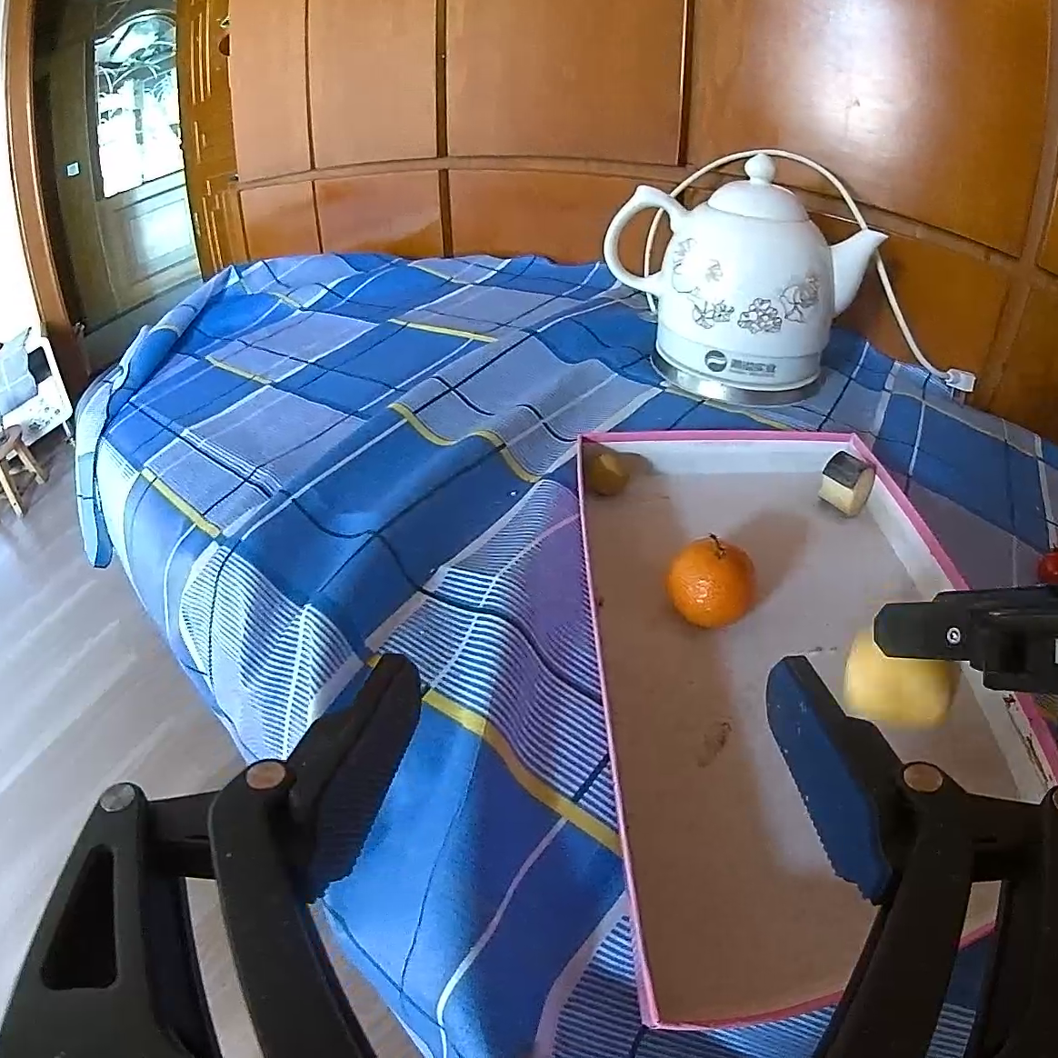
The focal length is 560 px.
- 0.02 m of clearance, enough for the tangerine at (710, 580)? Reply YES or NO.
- NO
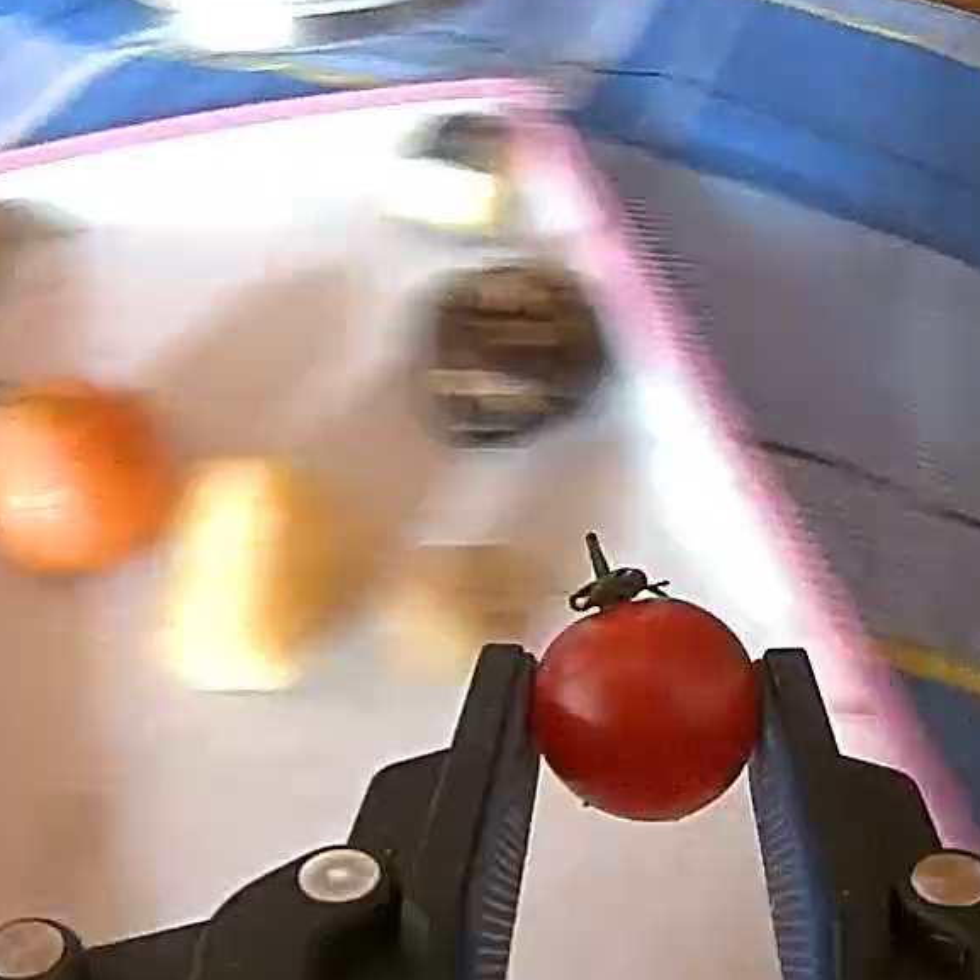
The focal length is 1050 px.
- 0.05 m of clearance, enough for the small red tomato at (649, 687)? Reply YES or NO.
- YES
